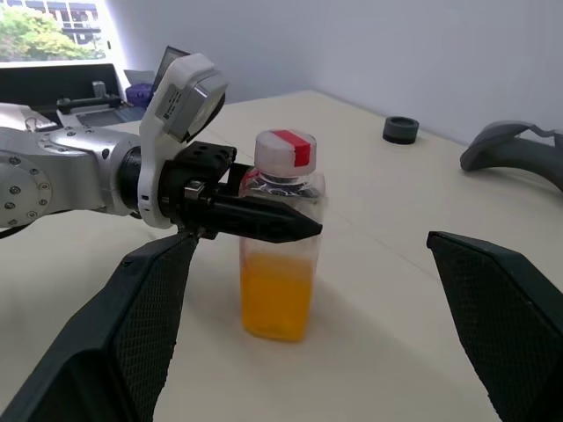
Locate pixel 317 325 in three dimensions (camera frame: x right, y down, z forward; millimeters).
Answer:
(37, 96, 293)

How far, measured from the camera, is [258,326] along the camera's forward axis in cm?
27.7

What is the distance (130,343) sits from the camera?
6.2 centimetres

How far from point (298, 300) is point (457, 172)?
16.47 inches

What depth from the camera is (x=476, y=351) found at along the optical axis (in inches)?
3.13

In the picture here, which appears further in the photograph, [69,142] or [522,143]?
[522,143]

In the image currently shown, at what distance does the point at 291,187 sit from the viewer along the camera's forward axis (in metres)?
0.211

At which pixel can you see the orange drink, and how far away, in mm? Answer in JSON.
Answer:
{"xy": [274, 294], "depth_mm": 253}

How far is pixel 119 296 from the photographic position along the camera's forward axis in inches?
2.57

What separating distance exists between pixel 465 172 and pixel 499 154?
0.192ft

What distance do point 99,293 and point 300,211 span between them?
6.14 inches

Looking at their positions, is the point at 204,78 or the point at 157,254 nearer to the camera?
the point at 157,254

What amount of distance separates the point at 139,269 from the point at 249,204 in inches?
5.48

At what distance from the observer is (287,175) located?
0.207m

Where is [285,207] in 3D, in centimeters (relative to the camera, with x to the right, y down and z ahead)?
(0.7, -0.2, 20.6)

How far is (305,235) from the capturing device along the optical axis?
0.209 metres

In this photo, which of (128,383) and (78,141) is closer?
(128,383)

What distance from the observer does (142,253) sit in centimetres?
7.9
